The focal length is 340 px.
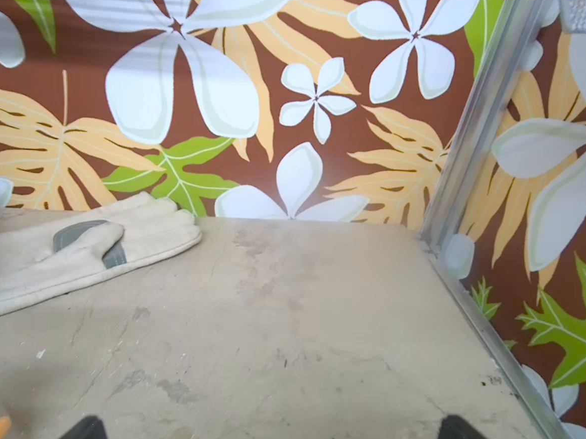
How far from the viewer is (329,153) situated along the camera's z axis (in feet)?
1.573

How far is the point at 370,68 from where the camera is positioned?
1.427 feet

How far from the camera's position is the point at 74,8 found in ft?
1.192

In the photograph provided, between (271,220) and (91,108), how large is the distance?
0.266 m

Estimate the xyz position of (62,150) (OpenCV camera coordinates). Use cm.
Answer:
(-30.5, -8.4, 43.1)

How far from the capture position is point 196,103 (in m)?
0.427

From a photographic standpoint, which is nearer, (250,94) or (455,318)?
(455,318)

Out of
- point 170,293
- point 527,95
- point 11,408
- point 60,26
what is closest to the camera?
point 11,408

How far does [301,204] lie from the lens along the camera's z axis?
0.513 meters

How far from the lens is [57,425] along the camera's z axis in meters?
0.223

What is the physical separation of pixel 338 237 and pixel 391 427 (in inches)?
9.86

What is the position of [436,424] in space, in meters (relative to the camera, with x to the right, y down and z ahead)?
(0.113, 0.153, 0.267)

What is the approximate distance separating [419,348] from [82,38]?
475mm

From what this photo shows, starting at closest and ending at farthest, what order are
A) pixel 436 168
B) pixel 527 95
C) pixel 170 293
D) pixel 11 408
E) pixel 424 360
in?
pixel 11 408 → pixel 424 360 → pixel 170 293 → pixel 527 95 → pixel 436 168

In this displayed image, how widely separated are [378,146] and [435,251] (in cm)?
17.8

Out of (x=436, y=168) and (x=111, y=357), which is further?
(x=436, y=168)

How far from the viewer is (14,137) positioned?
416 mm

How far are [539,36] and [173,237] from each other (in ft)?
1.539

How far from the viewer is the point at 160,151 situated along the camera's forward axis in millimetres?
449

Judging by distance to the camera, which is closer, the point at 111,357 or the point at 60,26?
the point at 111,357

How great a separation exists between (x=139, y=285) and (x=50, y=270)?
3.51 inches

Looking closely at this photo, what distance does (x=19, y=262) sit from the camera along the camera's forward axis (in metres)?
0.339

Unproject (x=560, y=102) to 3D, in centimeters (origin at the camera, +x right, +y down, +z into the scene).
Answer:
(27.3, -11.0, 37.7)
